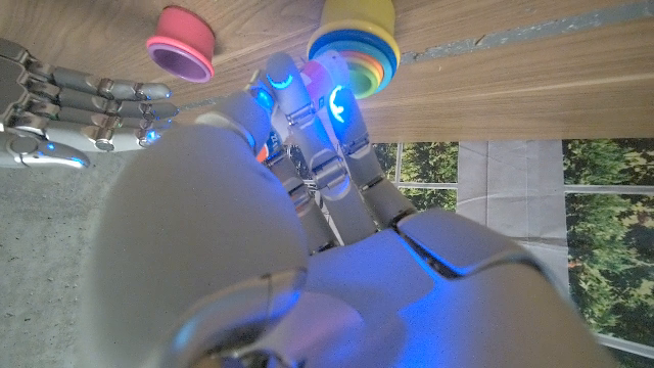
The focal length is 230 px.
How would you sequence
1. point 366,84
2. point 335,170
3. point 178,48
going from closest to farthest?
1. point 335,170
2. point 366,84
3. point 178,48

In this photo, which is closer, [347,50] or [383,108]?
[347,50]

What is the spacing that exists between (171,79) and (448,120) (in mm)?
486

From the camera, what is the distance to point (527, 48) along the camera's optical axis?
0.221 m

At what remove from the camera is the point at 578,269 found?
1.109ft

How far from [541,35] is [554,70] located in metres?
0.060

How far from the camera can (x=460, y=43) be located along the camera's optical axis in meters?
0.229

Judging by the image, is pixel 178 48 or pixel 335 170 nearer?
pixel 335 170

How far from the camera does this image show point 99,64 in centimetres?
40.5

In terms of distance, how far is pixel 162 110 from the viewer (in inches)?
9.35

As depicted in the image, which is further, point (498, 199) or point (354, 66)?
point (498, 199)

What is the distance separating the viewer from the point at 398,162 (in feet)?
1.665

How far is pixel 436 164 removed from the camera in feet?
1.531

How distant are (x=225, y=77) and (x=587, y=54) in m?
0.438

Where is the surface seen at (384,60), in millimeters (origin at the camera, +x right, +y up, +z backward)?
(51, 96, -186)

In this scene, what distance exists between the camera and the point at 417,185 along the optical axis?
1.571ft

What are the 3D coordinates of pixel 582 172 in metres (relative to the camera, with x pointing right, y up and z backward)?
(0.405, 0.024, -0.355)

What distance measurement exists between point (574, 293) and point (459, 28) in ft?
1.276

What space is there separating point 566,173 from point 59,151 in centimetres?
61.2

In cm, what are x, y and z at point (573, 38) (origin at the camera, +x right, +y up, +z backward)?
(22.3, 12.3, -20.3)

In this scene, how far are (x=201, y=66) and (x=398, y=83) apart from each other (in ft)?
0.800

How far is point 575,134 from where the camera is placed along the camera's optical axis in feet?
1.157

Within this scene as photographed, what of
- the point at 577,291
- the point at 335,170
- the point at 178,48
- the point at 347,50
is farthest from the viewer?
the point at 577,291
